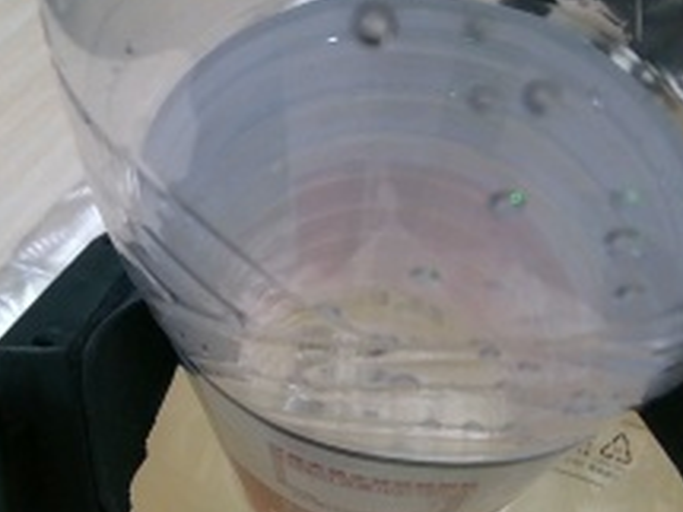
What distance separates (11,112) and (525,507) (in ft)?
1.042

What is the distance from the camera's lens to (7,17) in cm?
40.9

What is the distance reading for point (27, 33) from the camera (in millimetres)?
401

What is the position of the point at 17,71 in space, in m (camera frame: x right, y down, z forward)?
(-0.182, -0.104, 0.383)

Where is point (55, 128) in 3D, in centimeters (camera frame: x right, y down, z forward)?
(-15.1, -6.7, 36.1)

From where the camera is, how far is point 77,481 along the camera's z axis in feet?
0.234

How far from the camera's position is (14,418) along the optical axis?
69mm

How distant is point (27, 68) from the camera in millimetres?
386

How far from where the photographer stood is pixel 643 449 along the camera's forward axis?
26.2cm

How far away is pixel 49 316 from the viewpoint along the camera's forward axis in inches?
2.88

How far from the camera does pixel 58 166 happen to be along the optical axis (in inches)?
13.66
